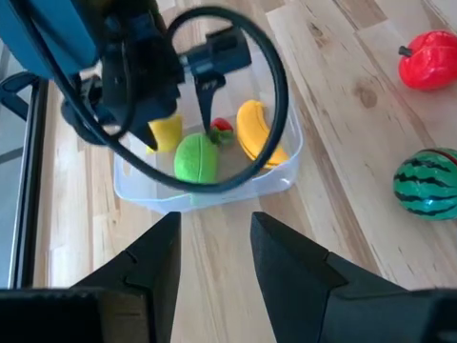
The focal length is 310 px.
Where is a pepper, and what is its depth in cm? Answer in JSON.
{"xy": [436, 60], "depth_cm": 29.7}
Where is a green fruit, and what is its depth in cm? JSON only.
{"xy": [195, 158], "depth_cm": 35.2}
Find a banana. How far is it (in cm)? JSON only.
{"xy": [257, 133], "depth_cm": 34.3}
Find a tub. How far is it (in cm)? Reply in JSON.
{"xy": [246, 193], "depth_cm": 34.5}
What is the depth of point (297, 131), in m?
0.361
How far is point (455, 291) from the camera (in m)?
0.036
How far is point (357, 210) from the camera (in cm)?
30.3
